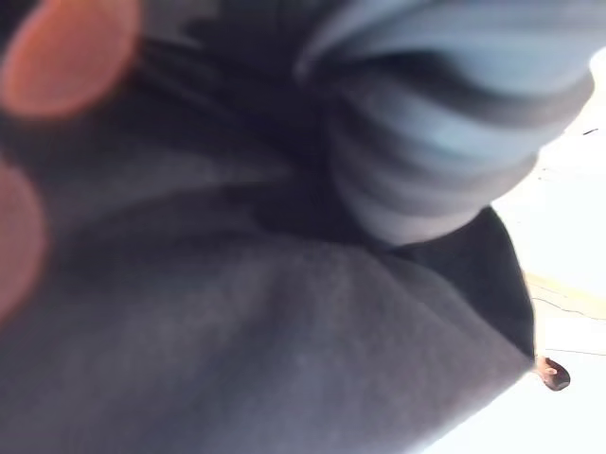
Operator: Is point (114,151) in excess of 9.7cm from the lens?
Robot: no
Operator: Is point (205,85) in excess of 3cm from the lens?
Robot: yes
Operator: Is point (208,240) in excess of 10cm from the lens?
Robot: no
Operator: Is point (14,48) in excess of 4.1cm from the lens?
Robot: yes
